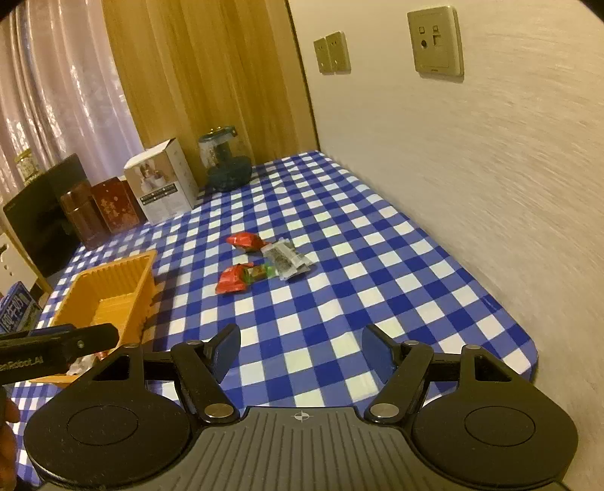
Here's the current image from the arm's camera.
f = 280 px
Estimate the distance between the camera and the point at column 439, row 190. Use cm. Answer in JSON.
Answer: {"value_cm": 35.2}
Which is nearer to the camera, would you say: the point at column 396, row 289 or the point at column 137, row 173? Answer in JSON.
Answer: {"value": "point at column 396, row 289"}
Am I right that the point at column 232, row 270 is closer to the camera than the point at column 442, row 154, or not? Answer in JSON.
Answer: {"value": false}
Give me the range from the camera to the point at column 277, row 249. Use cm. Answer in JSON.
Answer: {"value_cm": 44.1}
